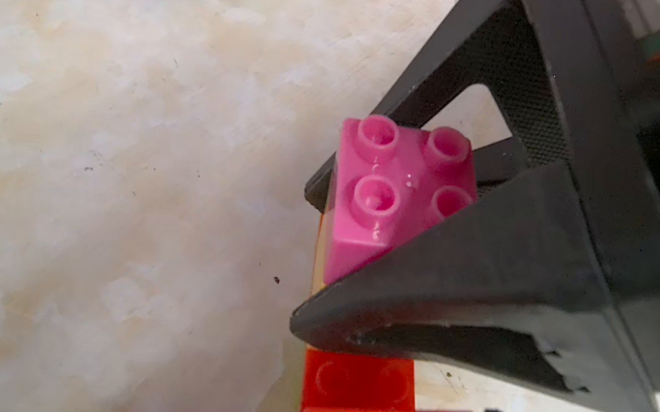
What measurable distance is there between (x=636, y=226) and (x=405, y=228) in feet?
0.154

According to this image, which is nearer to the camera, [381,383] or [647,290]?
[647,290]

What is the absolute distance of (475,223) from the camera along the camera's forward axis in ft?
0.263

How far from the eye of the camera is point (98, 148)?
9.71 inches

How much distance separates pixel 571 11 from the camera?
0.084m

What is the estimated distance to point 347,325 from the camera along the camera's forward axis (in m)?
0.110

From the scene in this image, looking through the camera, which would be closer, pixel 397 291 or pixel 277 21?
pixel 397 291

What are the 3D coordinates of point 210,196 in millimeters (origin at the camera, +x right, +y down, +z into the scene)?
(-54, -5, 239)

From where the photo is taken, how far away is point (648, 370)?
79mm

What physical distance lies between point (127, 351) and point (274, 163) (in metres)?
0.102

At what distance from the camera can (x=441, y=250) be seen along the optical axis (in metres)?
0.085

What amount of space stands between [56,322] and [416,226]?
159 mm

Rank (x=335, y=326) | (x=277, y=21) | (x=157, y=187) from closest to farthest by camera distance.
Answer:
(x=335, y=326) < (x=157, y=187) < (x=277, y=21)

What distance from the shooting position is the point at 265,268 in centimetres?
22.3

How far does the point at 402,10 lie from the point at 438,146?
0.261 metres

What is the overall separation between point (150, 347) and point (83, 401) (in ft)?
0.084

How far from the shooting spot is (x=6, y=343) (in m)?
0.195

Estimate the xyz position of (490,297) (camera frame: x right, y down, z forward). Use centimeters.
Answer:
(2.4, 1.3, 7.4)

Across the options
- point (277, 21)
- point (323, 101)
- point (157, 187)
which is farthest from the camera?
point (277, 21)

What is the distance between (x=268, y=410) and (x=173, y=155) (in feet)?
0.402

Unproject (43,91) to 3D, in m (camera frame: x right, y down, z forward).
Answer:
(-0.142, -0.055, 0.261)

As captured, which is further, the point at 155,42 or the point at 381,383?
the point at 155,42

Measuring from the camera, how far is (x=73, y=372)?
0.193 metres
